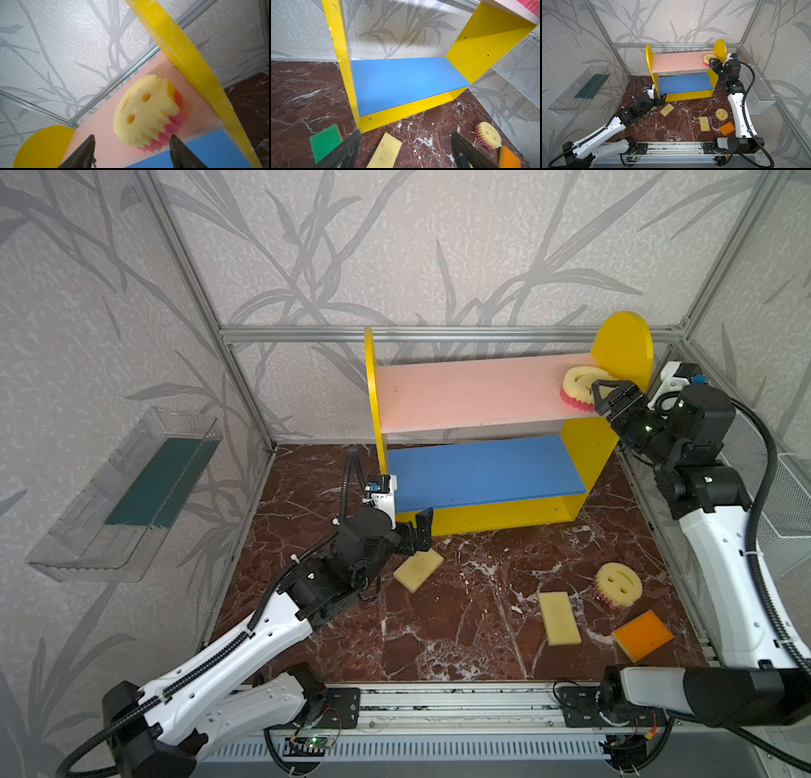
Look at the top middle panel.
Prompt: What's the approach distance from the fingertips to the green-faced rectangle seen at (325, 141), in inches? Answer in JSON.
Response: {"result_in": 4.7}

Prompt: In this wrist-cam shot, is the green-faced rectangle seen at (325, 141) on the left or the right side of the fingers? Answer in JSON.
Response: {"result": "left"}

